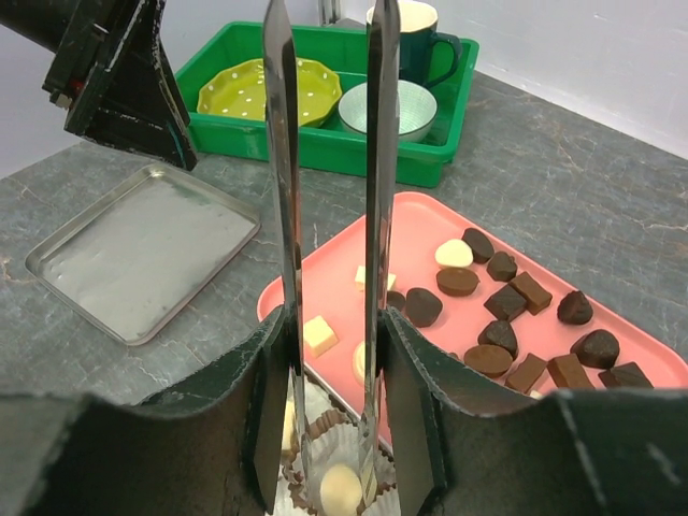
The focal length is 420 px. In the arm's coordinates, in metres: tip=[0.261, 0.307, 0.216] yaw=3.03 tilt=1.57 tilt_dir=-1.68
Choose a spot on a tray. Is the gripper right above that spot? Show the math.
Tray: at (132, 258)
Going straight down, the gripper lands at: (336, 317)
Error right in the picture: about -0.223 m
Error up in the picture: about 0.199 m
Picture right, in the arm's axes = (cos(yaw), sin(yaw)) = (cos(3.03), sin(3.03)) = (-0.994, 0.111)
Picture up, in the arm's axes = (-sin(yaw), cos(yaw)) = (-0.111, -0.994)
Move = error right * picture right + error up * picture up = -0.223 * (-0.994, 0.111) + 0.199 * (-0.111, -0.994) = (0.200, -0.223) m
Goal = tip + move = (0.261, 0.307) + (0.200, -0.223) = (0.461, 0.084) m
Length of the move = sqrt(0.200^2 + (-0.223)^2) = 0.300 m
Lined up (within 0.02 m)? 0.300 >= 0.02, so no
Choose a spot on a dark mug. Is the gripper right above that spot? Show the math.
Dark mug: at (421, 37)
Going straight down, the gripper lands at: (336, 317)
Error right in the picture: about 0.090 m
Error up in the picture: about 0.417 m
Picture right, in the arm's axes = (cos(yaw), sin(yaw)) = (cos(3.03), sin(3.03)) = (-0.994, 0.111)
Picture up, in the arm's axes = (-sin(yaw), cos(yaw)) = (-0.111, -0.994)
Move = error right * picture right + error up * picture up = 0.090 * (-0.994, 0.111) + 0.417 * (-0.111, -0.994) = (-0.136, -0.405) m
Goal = tip + move = (0.261, 0.307) + (-0.136, -0.405) = (0.125, -0.098) m
Length of the move = sqrt((-0.136)^2 + (-0.405)^2) = 0.427 m
Lined up (within 0.02 m)? 0.427 >= 0.02, so no
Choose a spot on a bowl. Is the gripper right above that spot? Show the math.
Bowl: at (416, 101)
Going straight down, the gripper lands at: (336, 317)
Error right in the picture: about 0.085 m
Error up in the picture: about 0.377 m
Picture right, in the arm's axes = (cos(yaw), sin(yaw)) = (cos(3.03), sin(3.03)) = (-0.994, 0.111)
Picture up, in the arm's axes = (-sin(yaw), cos(yaw)) = (-0.111, -0.994)
Move = error right * picture right + error up * picture up = 0.085 * (-0.994, 0.111) + 0.377 * (-0.111, -0.994) = (-0.126, -0.365) m
Goal = tip + move = (0.261, 0.307) + (-0.126, -0.365) = (0.135, -0.058) m
Length of the move = sqrt((-0.126)^2 + (-0.365)^2) = 0.386 m
Lined up (within 0.02 m)? 0.386 >= 0.02, so no
